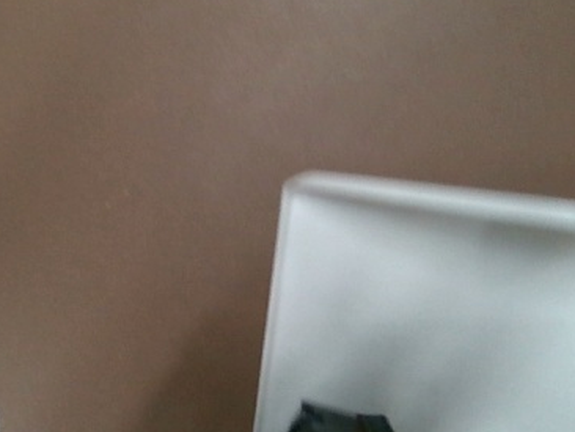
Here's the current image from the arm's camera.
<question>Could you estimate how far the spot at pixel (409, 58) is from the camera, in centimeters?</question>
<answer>28.9</answer>
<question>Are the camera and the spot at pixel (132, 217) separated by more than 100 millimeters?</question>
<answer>yes</answer>
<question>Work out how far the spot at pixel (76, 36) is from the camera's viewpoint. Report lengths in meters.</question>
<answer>0.294</answer>
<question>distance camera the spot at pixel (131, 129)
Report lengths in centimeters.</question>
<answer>29.6</answer>
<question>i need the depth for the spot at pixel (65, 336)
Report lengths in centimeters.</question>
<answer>30.5</answer>
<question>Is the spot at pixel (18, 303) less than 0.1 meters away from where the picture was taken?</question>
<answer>no</answer>
